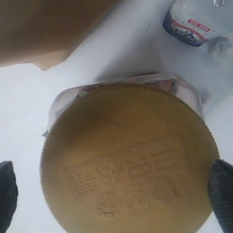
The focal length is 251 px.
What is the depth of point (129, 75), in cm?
27.9
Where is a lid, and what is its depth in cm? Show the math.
Location: (126, 164)
Endpoints: (40, 164), (211, 164)
Apparent size = 211 − 40 = 171 px
Physical size ≈ 7.9 cm
Distance = focal length × physical size / apparent size = 251 × 7.9 / 171 = 11.6 cm
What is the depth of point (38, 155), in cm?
30.3
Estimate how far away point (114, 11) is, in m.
0.271
